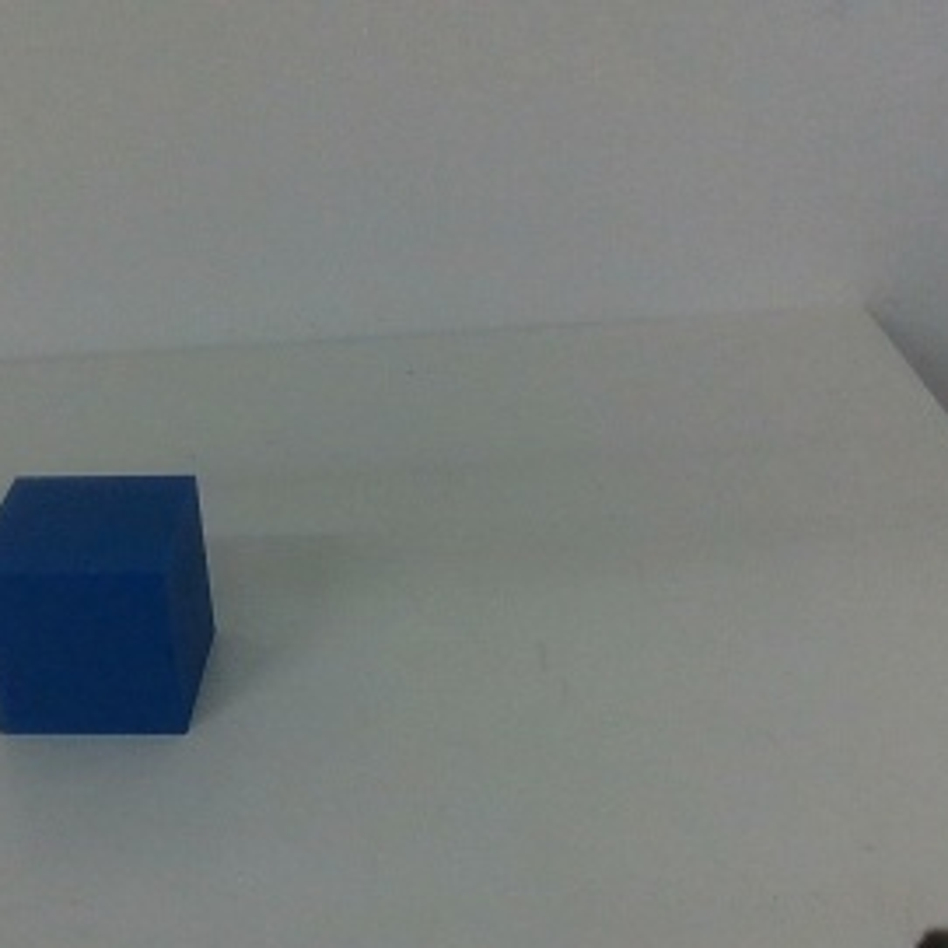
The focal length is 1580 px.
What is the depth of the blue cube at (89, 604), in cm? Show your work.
True size: about 6.8 cm
Opposite edges: (89, 477), (89, 732)
Size in the image = 732 - 477 = 255 px
Depth = focal length * true size / size in the image = 1580 * 6.8 / 255 = 42.1 cm
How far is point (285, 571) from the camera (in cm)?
48.0
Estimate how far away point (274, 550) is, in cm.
49.1
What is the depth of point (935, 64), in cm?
57.1
